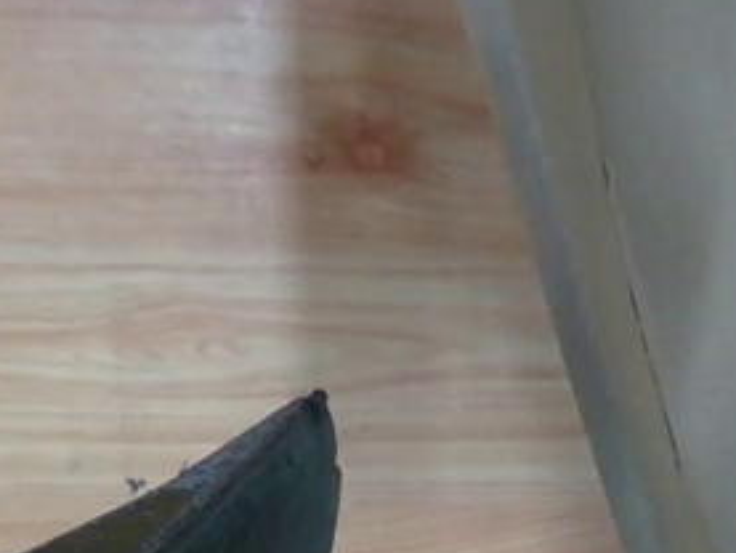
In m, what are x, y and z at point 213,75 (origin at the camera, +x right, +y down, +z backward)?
(-0.022, -0.031, -0.185)

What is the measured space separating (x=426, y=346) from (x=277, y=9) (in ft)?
0.196

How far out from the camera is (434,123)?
184mm

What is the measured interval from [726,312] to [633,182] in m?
0.029

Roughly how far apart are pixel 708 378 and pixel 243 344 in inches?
3.14

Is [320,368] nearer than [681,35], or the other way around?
[681,35]

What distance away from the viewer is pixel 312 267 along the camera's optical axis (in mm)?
194

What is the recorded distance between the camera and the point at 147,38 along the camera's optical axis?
184 mm

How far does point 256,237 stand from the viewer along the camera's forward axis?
0.193m

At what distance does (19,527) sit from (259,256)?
68 mm

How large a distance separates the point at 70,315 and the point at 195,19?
0.054 m

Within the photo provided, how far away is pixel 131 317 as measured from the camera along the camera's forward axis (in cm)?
20.0

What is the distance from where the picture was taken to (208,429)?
0.678ft

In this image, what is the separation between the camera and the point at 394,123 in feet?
0.605

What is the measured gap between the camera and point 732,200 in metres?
0.182

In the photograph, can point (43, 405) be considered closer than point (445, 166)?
No

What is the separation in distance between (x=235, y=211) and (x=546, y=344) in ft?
0.182

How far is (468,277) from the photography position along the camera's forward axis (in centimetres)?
19.2

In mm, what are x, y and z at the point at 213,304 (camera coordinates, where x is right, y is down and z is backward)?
(-24, 5, -198)

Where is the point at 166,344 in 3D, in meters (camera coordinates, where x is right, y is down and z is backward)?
(-0.032, 0.011, -0.201)
